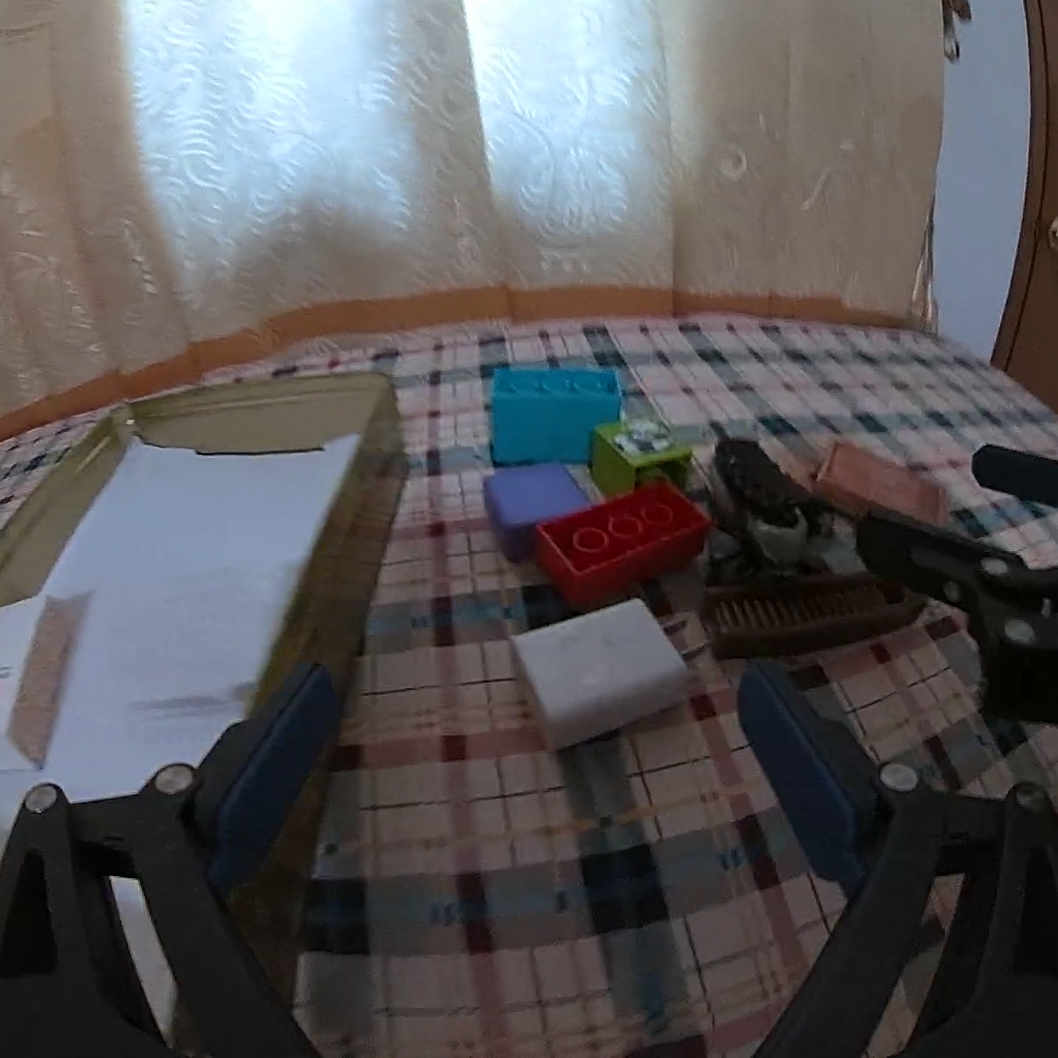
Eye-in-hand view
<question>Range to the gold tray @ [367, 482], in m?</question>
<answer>I'd estimate 0.208 m.</answer>
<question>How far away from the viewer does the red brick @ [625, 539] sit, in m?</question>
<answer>About 0.202 m.</answer>
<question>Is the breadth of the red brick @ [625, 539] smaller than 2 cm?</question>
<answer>no</answer>
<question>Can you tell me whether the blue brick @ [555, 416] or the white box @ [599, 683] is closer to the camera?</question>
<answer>That would be the white box.</answer>
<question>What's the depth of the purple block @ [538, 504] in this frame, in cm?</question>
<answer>That's 22.2 cm.</answer>
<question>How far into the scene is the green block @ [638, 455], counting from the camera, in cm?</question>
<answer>22.7 cm.</answer>
